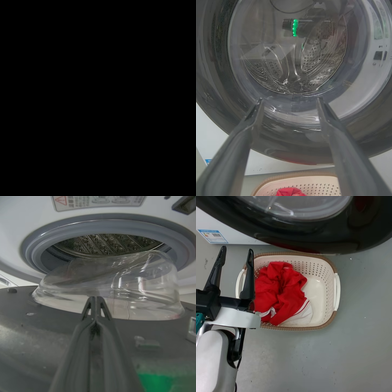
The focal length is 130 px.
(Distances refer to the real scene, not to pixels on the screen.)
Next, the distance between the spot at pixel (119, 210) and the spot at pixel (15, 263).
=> 8.9 in
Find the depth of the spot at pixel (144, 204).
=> 4.9 in
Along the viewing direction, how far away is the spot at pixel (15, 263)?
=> 10.2 in
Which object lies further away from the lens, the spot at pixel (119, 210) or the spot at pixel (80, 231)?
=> The spot at pixel (80, 231)
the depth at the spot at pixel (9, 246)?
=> 7.6 in
